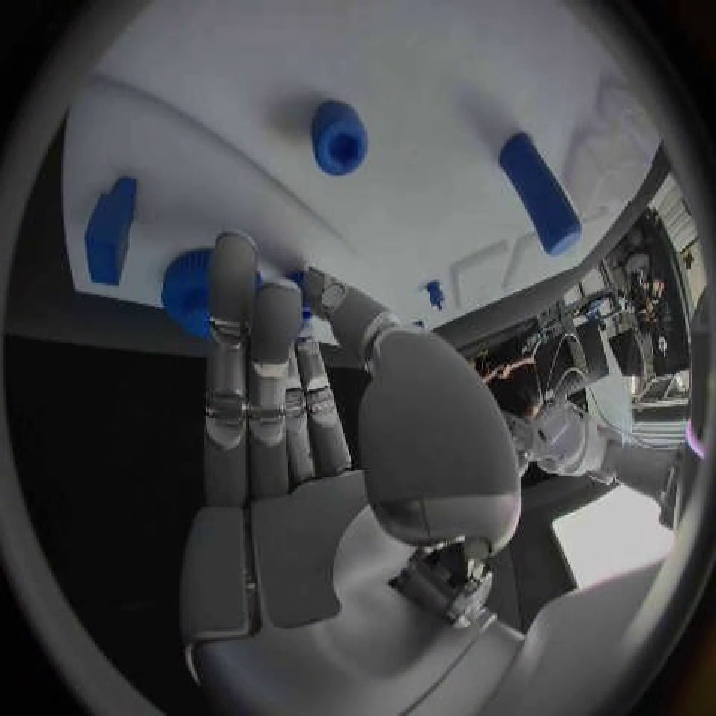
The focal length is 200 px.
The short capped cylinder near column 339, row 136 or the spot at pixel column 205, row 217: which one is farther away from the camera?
Farther: the spot at pixel column 205, row 217
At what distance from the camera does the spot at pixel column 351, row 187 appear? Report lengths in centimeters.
Estimated at 6.9 centimeters.
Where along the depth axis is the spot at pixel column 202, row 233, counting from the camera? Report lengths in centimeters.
Depth: 7.1 centimeters.
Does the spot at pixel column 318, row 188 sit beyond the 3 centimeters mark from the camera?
yes
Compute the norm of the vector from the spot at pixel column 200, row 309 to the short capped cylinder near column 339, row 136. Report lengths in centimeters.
Just about 9.6 centimeters.
